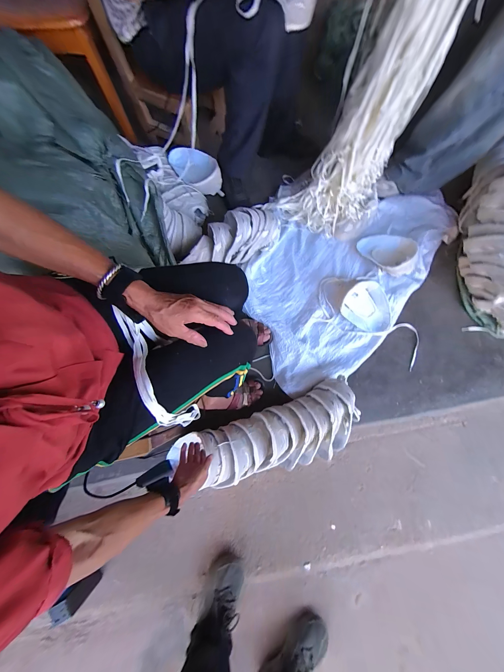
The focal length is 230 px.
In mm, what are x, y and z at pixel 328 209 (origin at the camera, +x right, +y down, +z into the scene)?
(330, -548, 1015)

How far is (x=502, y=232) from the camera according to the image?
775mm

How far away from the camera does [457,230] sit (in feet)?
3.287

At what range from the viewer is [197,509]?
0.788 m

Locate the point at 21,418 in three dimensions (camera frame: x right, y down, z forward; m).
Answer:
(-0.207, 0.074, 0.211)

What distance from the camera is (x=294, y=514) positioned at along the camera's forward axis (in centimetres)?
78.2

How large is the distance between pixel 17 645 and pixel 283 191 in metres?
1.830

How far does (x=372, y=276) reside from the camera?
3.170 feet

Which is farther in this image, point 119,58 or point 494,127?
point 119,58

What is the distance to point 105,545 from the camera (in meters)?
0.356

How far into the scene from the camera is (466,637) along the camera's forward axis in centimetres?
73.3

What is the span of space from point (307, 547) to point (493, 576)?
689 millimetres

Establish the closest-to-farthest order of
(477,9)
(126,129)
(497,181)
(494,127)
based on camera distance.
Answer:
(477,9) < (494,127) < (497,181) < (126,129)

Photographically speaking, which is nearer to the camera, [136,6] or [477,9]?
[477,9]

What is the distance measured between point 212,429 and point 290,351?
37.6 centimetres

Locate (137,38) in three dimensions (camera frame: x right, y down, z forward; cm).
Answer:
(-41.8, -108.7, 85.6)

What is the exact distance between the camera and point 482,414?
2.757 ft

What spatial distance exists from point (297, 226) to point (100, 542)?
3.744ft

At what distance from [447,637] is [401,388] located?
30.29 inches

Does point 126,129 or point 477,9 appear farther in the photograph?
point 126,129

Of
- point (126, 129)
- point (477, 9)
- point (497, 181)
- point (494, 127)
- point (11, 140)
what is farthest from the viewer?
point (126, 129)

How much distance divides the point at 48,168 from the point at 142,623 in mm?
1390

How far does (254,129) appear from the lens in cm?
88.8
